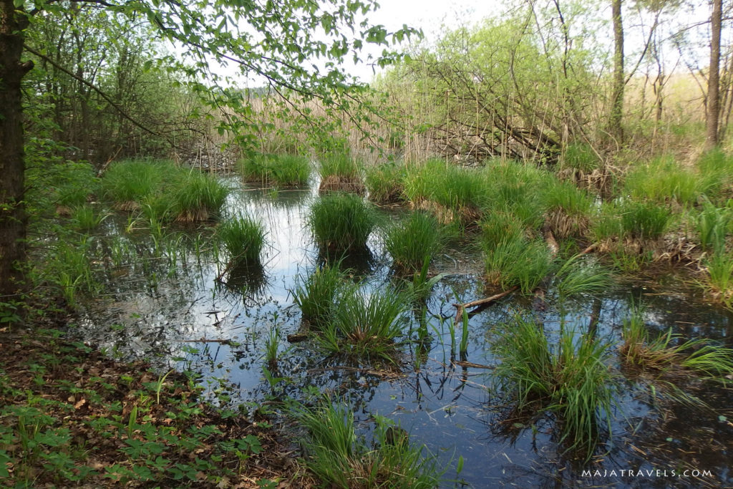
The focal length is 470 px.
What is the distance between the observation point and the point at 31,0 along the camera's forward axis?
3.28 meters

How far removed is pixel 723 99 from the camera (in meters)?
9.66

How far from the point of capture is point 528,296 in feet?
14.1

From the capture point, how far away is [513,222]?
17.9ft

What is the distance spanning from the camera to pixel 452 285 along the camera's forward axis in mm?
4715

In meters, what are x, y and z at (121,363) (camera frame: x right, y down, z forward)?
(-1.71, 0.83, 3.27)

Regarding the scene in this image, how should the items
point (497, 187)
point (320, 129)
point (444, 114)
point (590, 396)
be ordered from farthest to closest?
point (444, 114) > point (497, 187) > point (320, 129) > point (590, 396)

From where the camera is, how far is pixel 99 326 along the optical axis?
382 centimetres

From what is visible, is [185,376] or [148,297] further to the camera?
[148,297]

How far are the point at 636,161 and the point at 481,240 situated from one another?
3565 mm

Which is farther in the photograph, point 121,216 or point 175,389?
point 121,216

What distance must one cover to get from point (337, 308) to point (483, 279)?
1791mm

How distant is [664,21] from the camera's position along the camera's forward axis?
8.56 meters

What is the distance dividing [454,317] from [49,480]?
2936mm

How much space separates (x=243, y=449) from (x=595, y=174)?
276 inches

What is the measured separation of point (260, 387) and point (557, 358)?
187cm

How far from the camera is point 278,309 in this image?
4293 millimetres

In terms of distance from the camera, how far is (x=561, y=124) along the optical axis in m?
8.56

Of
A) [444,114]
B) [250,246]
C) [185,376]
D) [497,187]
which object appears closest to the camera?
[185,376]

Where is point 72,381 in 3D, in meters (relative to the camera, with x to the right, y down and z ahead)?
(-1.80, 0.84, 2.86)

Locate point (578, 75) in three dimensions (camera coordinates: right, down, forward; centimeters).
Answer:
(365, -292, 809)

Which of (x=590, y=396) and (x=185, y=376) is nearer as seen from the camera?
(x=590, y=396)

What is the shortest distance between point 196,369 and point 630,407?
109 inches
